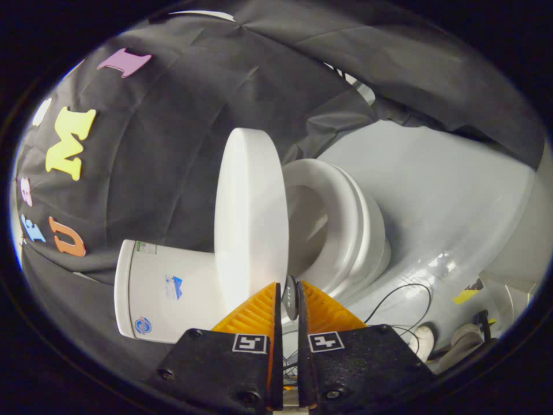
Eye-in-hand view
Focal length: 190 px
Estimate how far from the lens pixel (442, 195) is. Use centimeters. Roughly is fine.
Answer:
roughly 42 cm
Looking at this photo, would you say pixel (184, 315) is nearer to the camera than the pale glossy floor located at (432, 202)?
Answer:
yes
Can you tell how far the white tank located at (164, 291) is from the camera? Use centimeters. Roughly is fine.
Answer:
roughly 40 cm
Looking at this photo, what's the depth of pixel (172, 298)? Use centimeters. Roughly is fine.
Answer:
roughly 39 cm
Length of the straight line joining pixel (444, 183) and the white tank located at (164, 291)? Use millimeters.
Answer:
roughly 949 mm
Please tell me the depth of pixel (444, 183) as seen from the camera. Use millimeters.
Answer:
roughly 420 mm
